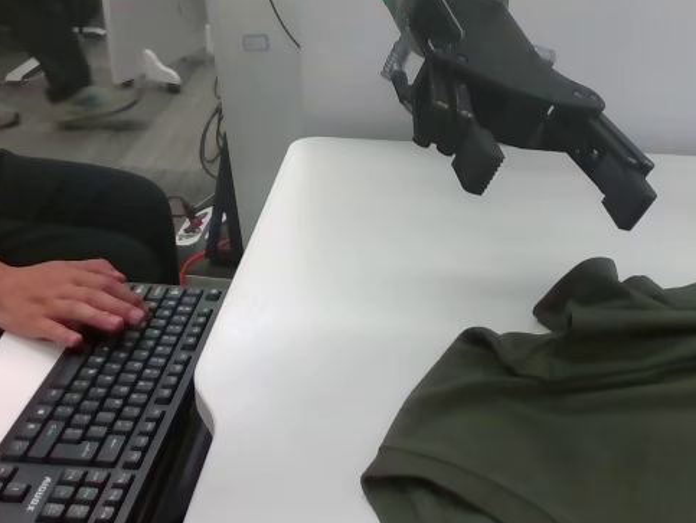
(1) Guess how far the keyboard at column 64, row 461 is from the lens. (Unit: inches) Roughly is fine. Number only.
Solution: 27
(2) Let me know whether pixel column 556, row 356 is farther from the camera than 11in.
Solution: Yes.
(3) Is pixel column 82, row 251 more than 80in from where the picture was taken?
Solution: No.
